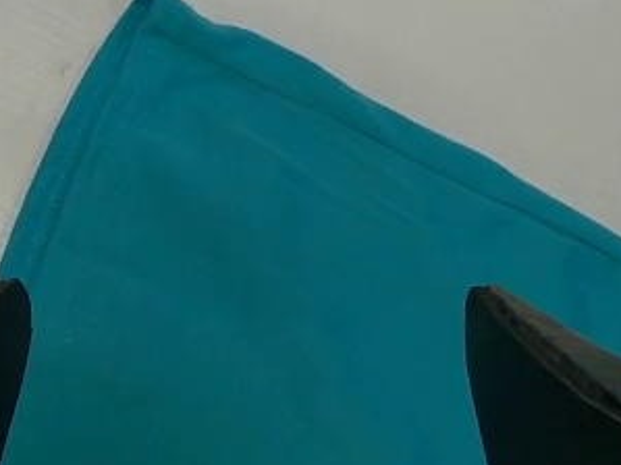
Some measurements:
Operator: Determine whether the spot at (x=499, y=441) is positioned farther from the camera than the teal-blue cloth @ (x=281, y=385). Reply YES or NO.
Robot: NO
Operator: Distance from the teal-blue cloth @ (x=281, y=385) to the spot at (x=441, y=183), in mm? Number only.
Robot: 109
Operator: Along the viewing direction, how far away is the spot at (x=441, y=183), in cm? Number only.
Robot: 34.7
